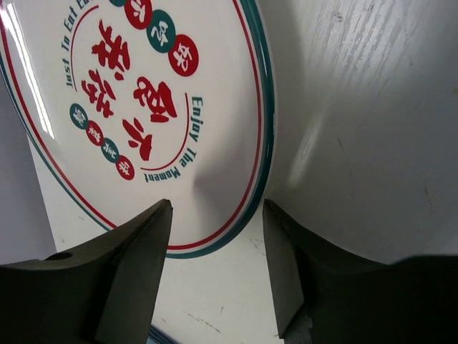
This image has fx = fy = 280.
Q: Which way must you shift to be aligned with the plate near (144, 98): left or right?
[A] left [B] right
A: [A]
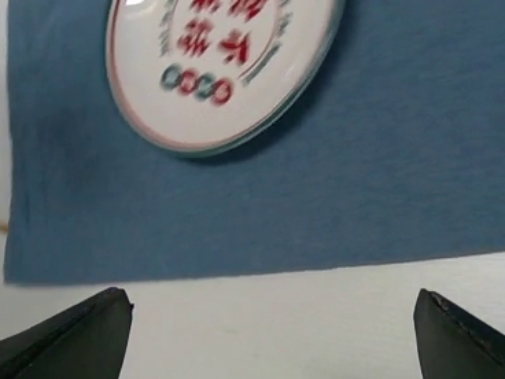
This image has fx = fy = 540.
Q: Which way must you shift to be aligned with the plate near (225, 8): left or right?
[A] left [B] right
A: [A]
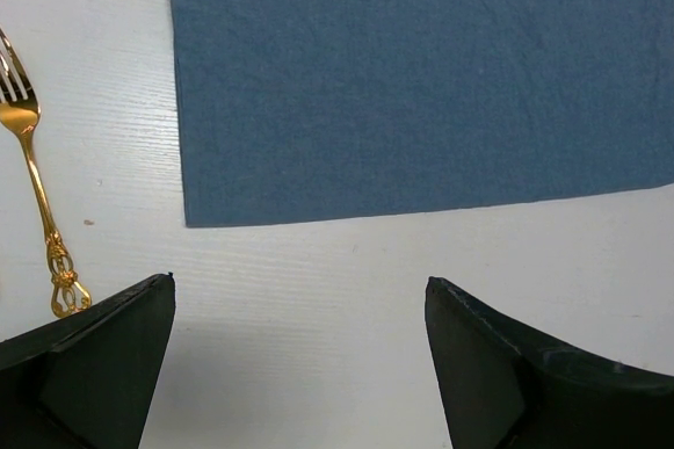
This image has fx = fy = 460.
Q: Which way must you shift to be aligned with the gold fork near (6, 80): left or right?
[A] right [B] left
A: [B]
